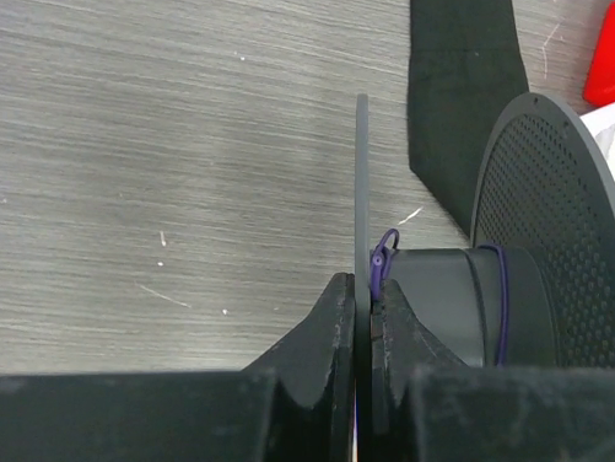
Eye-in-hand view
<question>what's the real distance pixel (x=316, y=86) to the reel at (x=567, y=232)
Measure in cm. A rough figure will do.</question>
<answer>30</answer>
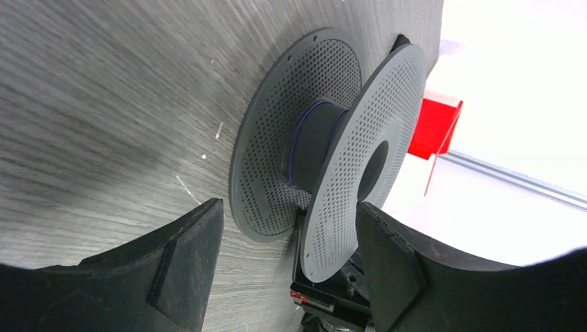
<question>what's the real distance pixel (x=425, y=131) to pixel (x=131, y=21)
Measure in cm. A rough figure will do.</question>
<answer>46</answer>
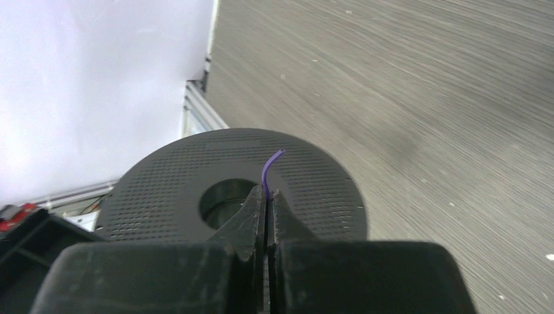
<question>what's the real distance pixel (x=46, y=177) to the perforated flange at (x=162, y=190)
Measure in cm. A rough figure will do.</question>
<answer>61</answer>
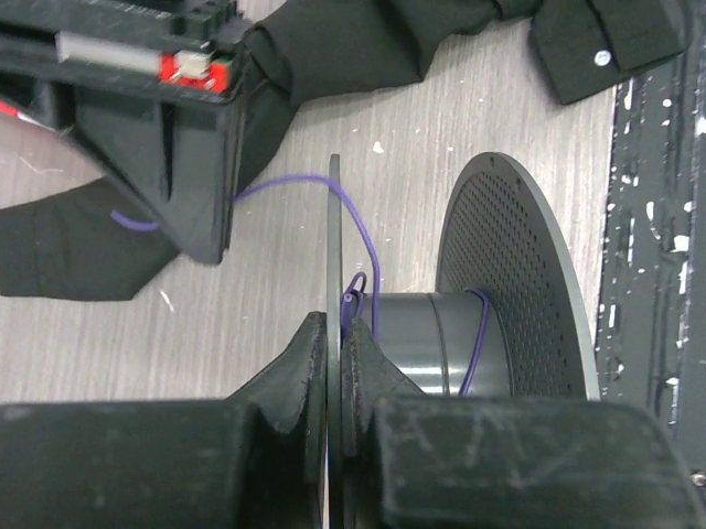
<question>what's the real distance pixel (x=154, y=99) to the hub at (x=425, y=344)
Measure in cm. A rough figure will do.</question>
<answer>13</answer>
